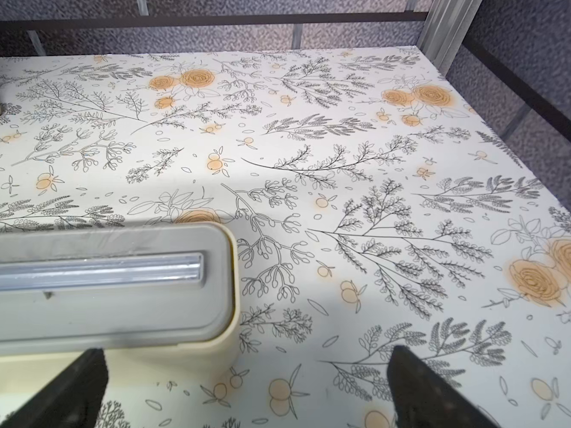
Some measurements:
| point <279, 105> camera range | 0.30 meters |
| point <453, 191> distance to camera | 0.26 meters |
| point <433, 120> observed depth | 0.31 meters |
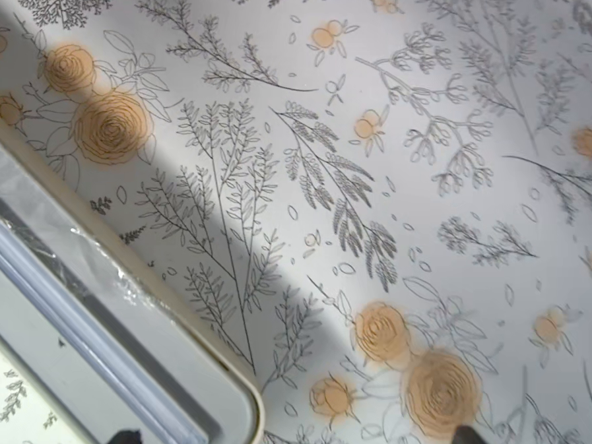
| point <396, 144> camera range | 0.26 meters |
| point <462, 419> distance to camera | 0.23 meters |
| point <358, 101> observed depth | 0.26 meters |
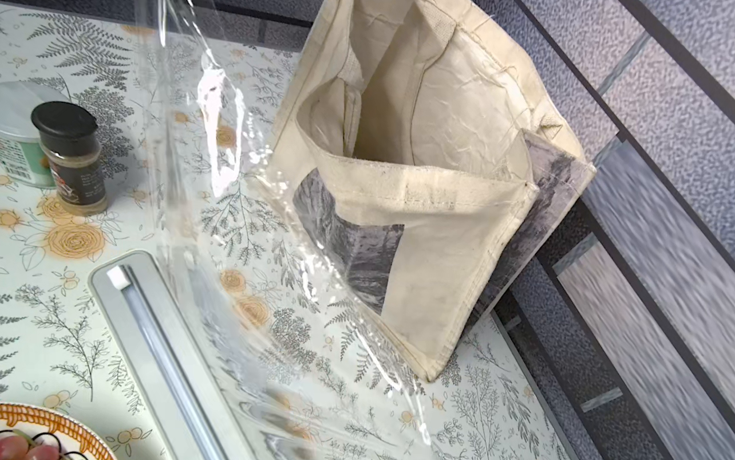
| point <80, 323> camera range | 0.41 meters |
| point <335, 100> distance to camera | 0.33 meters |
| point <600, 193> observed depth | 0.44 meters |
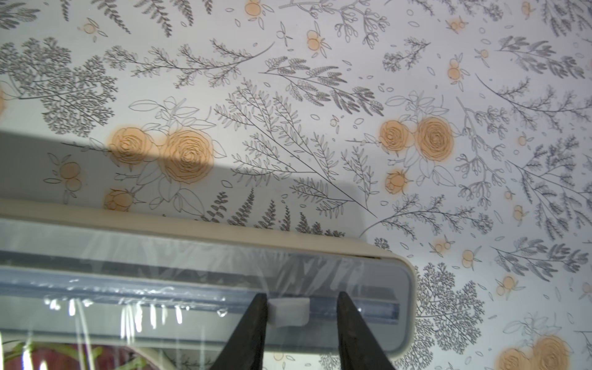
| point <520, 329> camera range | 0.20 meters |
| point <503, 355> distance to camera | 0.19 meters |
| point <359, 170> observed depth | 0.18 meters |
